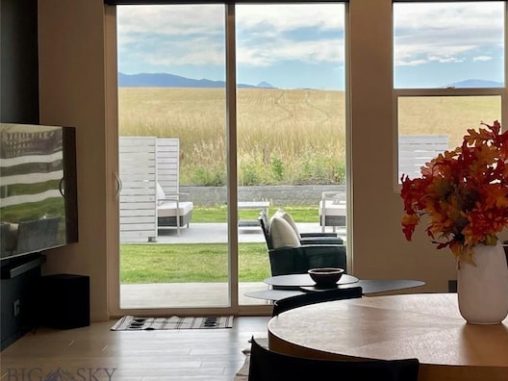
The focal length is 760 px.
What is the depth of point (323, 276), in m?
4.805
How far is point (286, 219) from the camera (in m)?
6.402
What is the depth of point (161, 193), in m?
6.531
